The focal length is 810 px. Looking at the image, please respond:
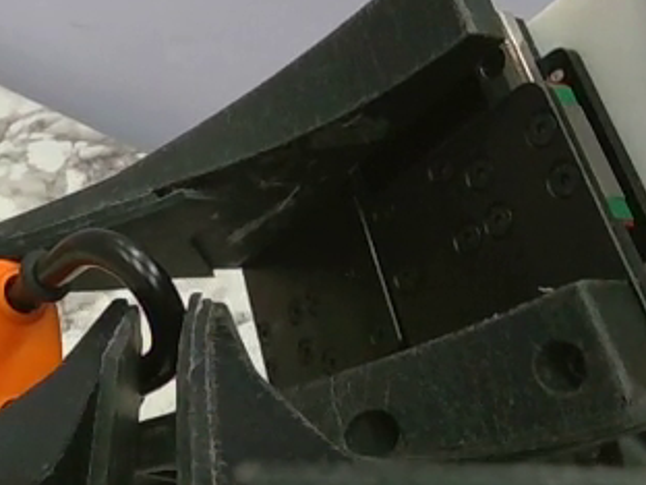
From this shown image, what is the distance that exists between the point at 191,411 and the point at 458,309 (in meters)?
0.079

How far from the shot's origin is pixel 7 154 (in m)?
0.655

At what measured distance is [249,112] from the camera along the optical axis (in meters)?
0.158

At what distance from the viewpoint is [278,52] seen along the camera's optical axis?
73.5cm

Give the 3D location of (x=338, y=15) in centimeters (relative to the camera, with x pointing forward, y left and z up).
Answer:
(70.5, -1.2, 19.6)

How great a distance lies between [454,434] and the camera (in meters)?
0.131

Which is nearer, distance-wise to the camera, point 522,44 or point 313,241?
point 522,44

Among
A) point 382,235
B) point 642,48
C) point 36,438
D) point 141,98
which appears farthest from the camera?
point 141,98

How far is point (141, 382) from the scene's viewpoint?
100mm

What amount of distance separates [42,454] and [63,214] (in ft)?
0.301

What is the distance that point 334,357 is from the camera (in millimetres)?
185

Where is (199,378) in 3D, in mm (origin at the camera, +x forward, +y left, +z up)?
(103, 16, -17)

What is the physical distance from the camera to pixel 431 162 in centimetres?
16.4

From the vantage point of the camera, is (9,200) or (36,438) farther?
(9,200)

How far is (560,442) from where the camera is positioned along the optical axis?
124 millimetres

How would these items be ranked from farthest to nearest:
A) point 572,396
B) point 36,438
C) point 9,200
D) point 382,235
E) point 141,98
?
point 141,98
point 9,200
point 382,235
point 572,396
point 36,438

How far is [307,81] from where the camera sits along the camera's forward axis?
0.510ft

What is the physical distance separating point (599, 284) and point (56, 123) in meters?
0.667

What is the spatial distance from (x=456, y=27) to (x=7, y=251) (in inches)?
3.82

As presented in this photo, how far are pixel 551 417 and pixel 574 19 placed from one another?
2.85 inches

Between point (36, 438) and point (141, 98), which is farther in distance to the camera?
point (141, 98)

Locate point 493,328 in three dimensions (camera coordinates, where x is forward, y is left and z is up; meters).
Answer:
(0.130, -0.026, -0.013)

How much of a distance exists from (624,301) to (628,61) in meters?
0.045
